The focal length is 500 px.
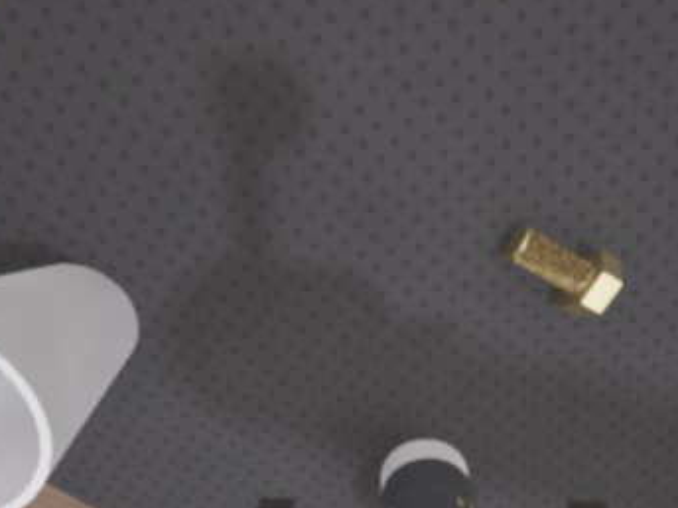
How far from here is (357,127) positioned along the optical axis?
0.206 meters

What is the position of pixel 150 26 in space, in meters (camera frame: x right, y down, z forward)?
(-0.067, -0.082, 0.204)

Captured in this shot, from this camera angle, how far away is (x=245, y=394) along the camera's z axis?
9.36 inches

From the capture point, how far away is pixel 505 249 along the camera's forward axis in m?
0.213

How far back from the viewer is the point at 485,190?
0.682 feet

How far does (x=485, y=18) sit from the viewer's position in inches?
7.63

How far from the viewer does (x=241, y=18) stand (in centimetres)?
20.1

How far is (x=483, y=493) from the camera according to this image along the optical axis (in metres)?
0.243

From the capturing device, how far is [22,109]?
21.4 centimetres

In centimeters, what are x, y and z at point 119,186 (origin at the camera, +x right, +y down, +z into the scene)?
(-8.8, -2.6, 21.8)

